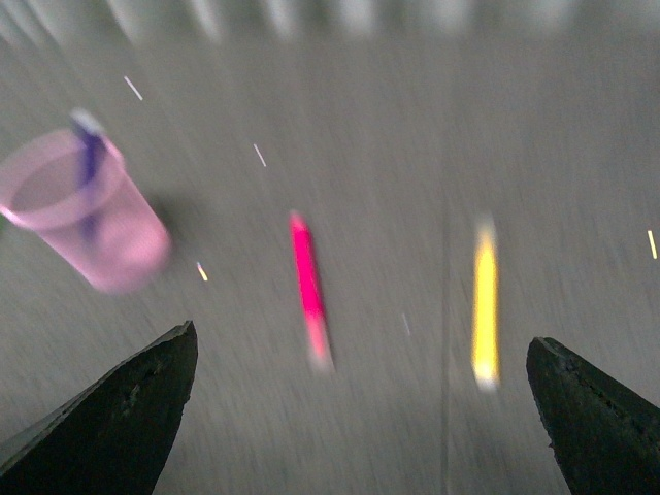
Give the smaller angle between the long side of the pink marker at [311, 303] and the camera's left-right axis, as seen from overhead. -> approx. 80°
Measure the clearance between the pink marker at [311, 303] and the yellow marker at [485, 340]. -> approx. 8.7 cm
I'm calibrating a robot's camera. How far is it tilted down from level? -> approx. 61°
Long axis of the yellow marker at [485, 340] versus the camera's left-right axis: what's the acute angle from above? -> approx. 81°
